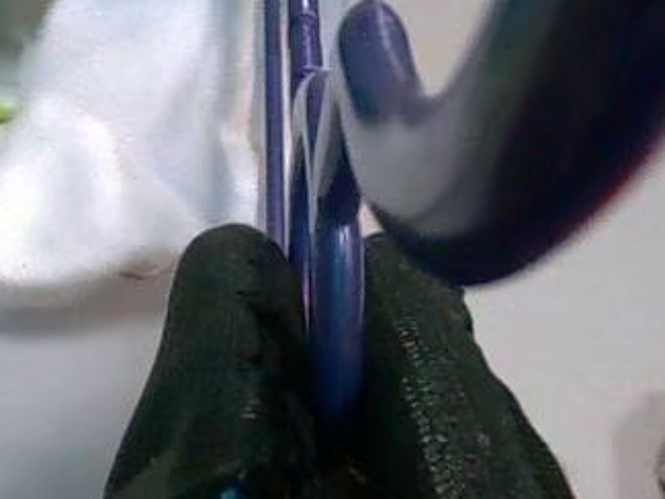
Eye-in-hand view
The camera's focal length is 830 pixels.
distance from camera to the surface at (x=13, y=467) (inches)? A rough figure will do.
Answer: 9 in
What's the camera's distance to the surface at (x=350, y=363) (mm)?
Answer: 70 mm
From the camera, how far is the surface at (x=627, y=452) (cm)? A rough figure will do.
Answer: 30 cm
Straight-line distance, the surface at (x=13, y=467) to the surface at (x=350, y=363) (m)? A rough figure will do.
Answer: 0.19 m
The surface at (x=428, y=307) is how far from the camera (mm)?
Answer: 73 mm
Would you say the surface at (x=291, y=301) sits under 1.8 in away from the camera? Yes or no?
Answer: no
